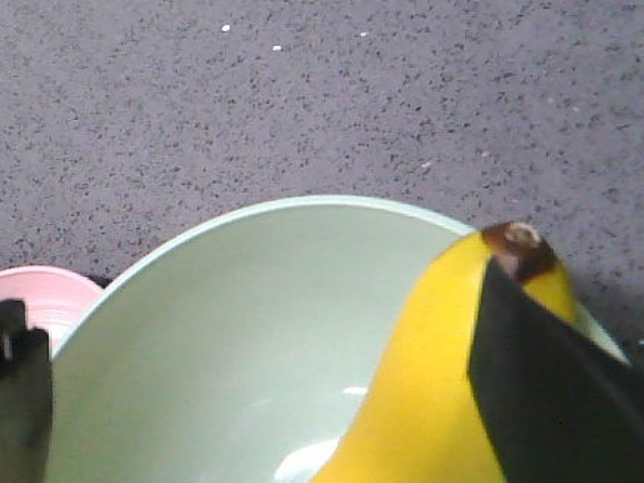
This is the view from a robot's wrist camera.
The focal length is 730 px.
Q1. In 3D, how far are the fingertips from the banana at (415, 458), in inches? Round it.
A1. about 3 in

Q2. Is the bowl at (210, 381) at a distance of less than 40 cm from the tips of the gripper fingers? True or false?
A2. true

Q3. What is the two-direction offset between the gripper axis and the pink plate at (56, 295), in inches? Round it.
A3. left 4 in, down 5 in

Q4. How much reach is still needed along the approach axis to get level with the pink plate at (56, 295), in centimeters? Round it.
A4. about 21 cm

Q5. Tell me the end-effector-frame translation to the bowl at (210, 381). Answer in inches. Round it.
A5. left 1 in, down 4 in, forward 5 in

